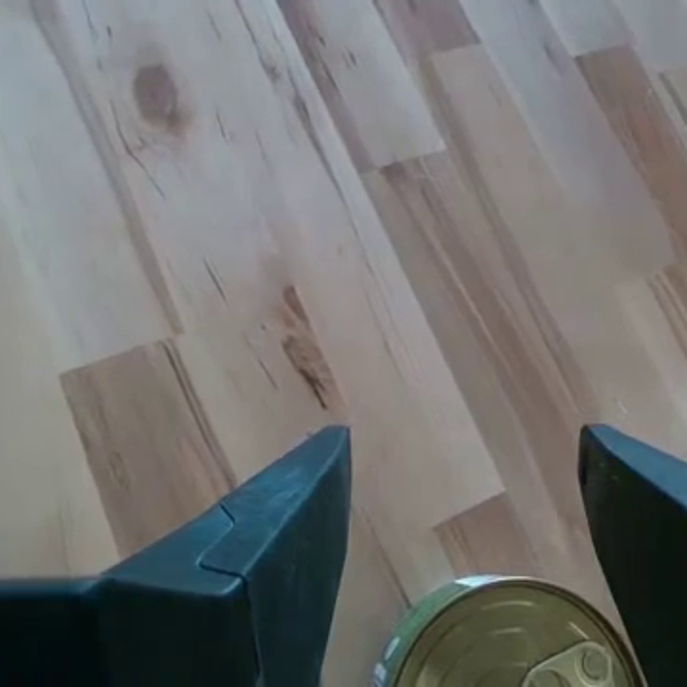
Find the gripper displacement, left-right and up-down in the camera view, that aligns it with the gold-topped tin seen at x=520, y=640. Roughly is fine.
right 2 cm, then down 10 cm
Would moving the gripper 3 cm in its pointing direction leave it still before the gold-topped tin seen at x=520, y=640? Return a boolean.
true
